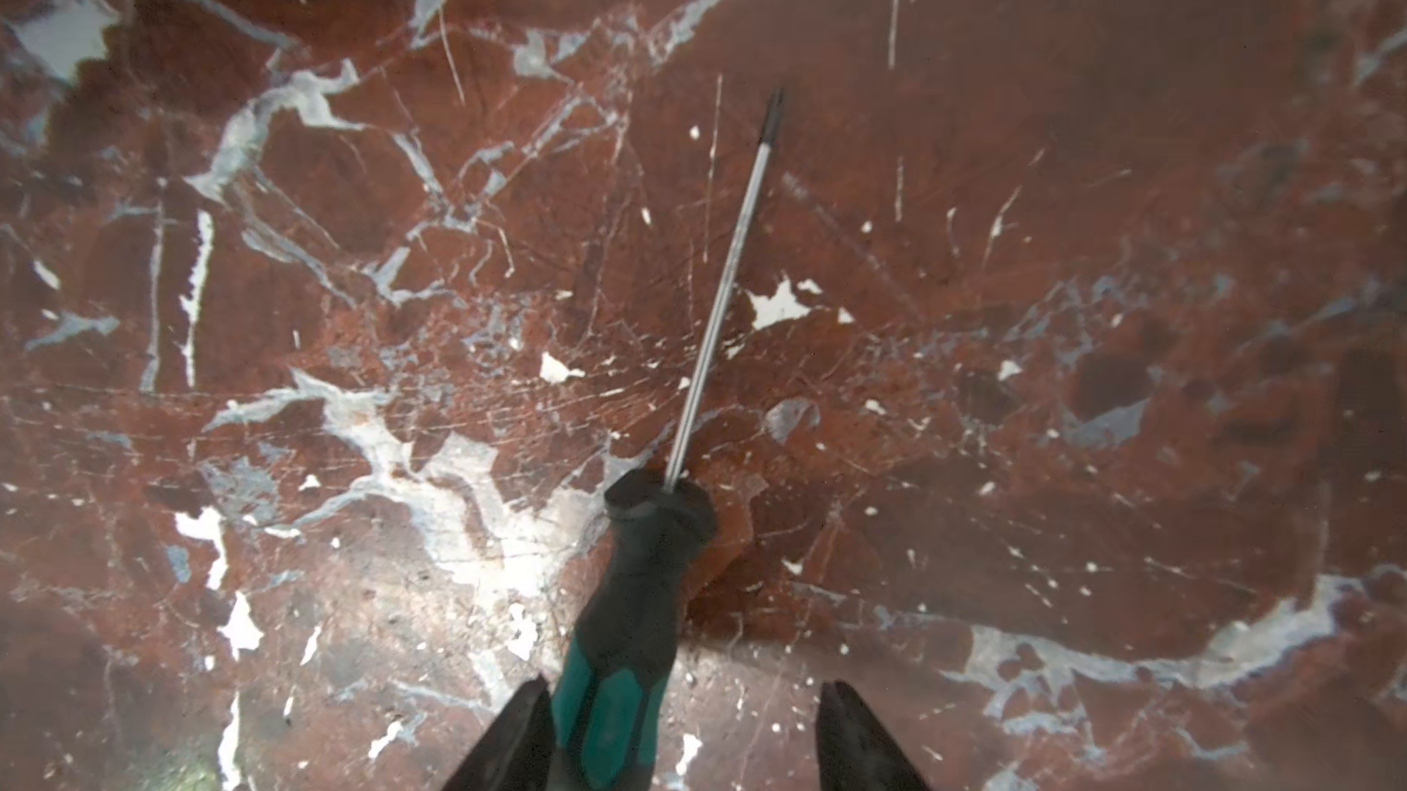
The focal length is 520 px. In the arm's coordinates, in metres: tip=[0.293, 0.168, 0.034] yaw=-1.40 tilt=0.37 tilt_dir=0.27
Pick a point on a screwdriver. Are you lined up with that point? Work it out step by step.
Screwdriver: at (622, 647)
Going straight down, the gripper lands at: (674, 676)
Error right in the image ≈ -0.009 m
Error up in the image ≈ 0.007 m
Image right, in the arm's axes = (cos(yaw), sin(yaw)) = (cos(-1.40), sin(-1.40)) = (0.170, -0.985)
Image up, in the arm's axes = (-sin(yaw), cos(yaw)) = (0.985, 0.170)
Move = error right * image right + error up * image up = -0.009 * (0.170, -0.985) + 0.007 * (0.985, 0.170) = (0.005, 0.010) m
Goal = tip + move = (0.293, 0.168) + (0.005, 0.010) = (0.298, 0.178) m
Distance to move = sqrt(0.005^2 + 0.010^2) = 0.011 m
Lined up (within 0.02 m)? 0.011 < 0.02, so yes
